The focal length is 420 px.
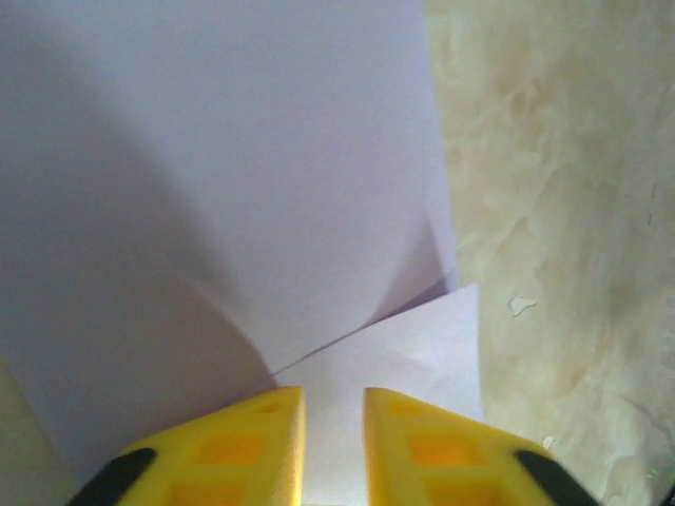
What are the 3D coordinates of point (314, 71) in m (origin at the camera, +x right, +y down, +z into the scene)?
(-0.003, -0.039, 0.087)

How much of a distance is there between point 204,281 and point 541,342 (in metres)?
0.13

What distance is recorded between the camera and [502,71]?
12.2cm

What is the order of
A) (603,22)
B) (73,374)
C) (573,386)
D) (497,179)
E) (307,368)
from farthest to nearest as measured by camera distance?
(573,386) > (603,22) > (497,179) > (307,368) > (73,374)

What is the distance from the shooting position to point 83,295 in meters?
0.07

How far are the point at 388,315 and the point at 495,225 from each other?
4.9cm

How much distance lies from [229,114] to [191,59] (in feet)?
0.04

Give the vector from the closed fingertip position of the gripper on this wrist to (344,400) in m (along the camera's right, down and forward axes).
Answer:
(0.003, 0.002, 0.011)

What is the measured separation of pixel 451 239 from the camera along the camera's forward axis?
119 mm

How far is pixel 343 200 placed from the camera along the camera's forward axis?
96 millimetres

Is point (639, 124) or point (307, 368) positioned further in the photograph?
point (639, 124)

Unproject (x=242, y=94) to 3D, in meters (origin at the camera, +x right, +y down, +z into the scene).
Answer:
(-0.017, -0.031, 0.079)

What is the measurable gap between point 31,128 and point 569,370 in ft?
0.65

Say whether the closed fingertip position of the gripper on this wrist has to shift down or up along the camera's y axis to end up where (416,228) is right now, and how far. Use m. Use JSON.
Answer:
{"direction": "up", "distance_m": 0.042}

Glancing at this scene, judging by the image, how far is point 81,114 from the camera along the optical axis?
6.4 cm

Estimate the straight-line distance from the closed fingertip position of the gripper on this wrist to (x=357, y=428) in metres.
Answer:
0.02

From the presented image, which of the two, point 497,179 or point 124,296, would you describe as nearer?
point 124,296

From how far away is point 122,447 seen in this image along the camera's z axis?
75mm

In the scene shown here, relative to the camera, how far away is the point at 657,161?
19.9cm

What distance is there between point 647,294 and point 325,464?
0.20m

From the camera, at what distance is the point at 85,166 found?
0.216 ft

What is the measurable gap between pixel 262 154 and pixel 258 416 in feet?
0.17

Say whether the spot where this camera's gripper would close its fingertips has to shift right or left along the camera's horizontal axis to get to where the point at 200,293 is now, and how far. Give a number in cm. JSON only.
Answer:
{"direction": "left", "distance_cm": 2.6}

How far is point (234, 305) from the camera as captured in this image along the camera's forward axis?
8.4 centimetres

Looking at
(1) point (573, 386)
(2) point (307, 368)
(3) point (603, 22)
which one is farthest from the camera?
(1) point (573, 386)

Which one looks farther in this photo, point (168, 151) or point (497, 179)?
point (497, 179)

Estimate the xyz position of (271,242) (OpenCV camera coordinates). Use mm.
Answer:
(-12, -3, 87)
